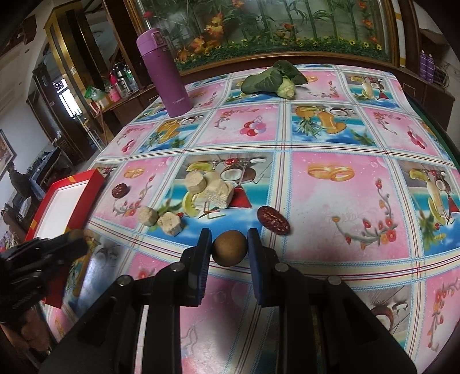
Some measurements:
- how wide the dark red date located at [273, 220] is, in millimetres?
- About 17 millimetres.
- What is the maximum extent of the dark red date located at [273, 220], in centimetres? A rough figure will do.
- I'd put the dark red date located at [273, 220] at 3 centimetres.
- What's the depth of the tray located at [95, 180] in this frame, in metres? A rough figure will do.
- Somewhere near 0.26 metres.
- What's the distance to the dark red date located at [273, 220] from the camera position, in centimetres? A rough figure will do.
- 14 centimetres from the camera.
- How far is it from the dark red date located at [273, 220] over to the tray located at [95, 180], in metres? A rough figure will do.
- approx 0.31 metres
